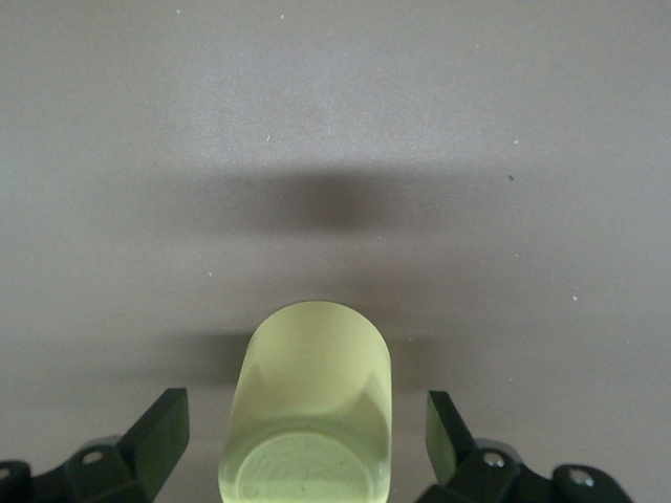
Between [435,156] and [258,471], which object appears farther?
[435,156]

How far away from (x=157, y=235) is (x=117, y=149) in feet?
0.144

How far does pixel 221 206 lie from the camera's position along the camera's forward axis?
195mm

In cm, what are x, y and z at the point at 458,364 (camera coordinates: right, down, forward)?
(6.2, 5.7, 20.8)

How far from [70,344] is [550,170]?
255 mm

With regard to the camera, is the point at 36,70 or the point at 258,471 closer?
the point at 258,471

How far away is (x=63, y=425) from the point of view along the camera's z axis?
0.713 feet

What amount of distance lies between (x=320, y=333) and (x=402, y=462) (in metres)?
0.102

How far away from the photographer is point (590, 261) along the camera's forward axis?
0.647ft

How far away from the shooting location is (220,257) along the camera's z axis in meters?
0.199

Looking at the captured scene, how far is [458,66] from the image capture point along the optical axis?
0.182 metres

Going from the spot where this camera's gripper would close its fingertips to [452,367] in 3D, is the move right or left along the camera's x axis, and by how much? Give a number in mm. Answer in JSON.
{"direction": "right", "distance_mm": 70}

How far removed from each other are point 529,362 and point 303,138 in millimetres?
159

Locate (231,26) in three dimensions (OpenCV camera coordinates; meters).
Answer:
(-0.048, -0.101, 0.180)

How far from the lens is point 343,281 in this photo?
0.201 metres

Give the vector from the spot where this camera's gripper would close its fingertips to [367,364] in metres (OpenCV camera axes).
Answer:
(0.023, -0.014, 0.002)

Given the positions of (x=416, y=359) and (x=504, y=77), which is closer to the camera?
(x=504, y=77)

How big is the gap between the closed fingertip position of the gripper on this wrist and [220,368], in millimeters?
68

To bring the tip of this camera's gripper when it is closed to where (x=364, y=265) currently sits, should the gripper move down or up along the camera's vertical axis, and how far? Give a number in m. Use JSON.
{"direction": "up", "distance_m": 0.054}

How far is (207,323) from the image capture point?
8.09 inches

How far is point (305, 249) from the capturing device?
19.8 cm

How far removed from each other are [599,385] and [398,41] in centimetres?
19.8

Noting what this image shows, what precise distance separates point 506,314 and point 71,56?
9.43 inches

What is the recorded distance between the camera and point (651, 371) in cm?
20.7

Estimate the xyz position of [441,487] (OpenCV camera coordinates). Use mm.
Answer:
(23, 52, 89)
